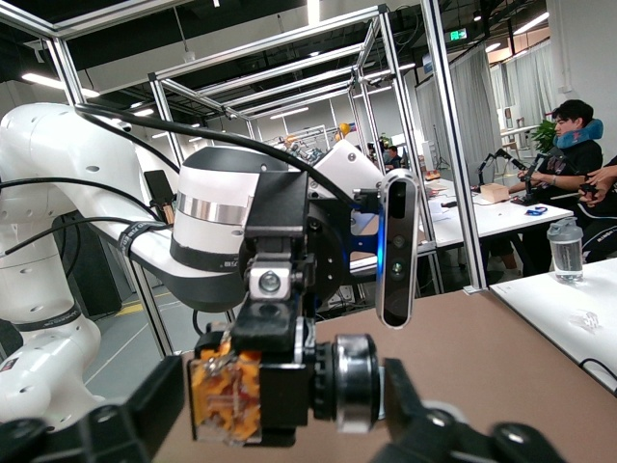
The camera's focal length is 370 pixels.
Of the switch at x=279, y=385 and point x=329, y=210, which has the smaller depth?
The switch at x=279, y=385
What is the distance between the camera and point x=107, y=403? (in inches)
Roughly 28.2 in
Could you check which is nearer to the camera, point x=462, y=424 or point x=131, y=243?
Point x=462, y=424
What's nearer the camera in this picture, point x=335, y=170 or point x=32, y=218?
Point x=335, y=170
